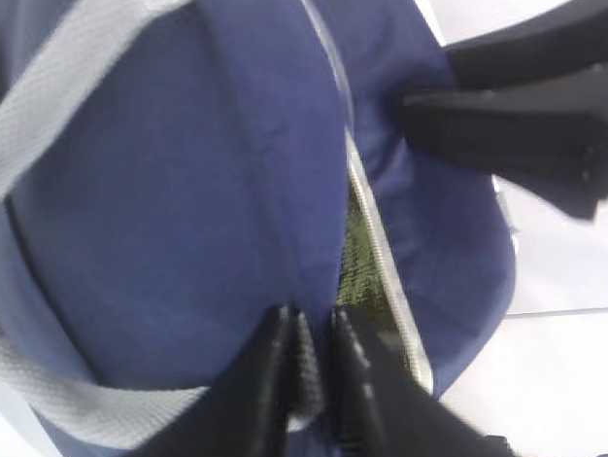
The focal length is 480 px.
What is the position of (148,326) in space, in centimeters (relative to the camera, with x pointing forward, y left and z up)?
(12.8, 4.1, -2.6)

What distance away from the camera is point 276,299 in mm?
120

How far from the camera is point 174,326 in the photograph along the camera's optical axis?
0.414 feet

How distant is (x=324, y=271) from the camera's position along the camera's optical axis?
0.387ft

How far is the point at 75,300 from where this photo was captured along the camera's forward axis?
0.130 m

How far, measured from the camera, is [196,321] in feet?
0.410

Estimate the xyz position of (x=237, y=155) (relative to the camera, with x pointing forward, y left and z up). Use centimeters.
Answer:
(12.2, 1.7, 1.9)

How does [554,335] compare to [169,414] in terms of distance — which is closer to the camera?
[169,414]

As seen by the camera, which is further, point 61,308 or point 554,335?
point 554,335

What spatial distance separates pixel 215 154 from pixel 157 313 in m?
0.045

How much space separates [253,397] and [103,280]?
0.069 metres

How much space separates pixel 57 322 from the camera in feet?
0.433

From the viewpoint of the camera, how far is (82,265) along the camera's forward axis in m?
0.128

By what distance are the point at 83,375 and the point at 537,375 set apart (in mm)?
702

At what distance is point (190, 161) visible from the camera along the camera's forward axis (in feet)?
0.404

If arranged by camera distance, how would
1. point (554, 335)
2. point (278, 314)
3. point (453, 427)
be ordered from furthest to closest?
point (554, 335), point (278, 314), point (453, 427)

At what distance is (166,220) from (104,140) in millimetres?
26

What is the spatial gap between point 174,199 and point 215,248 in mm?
16

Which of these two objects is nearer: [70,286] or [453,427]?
[453,427]

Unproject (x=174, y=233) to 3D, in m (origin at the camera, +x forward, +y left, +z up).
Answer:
(0.125, 0.034, -0.001)

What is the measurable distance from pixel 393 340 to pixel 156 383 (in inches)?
3.17

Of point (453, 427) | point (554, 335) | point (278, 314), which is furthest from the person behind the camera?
point (554, 335)

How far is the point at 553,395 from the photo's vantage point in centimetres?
69.4
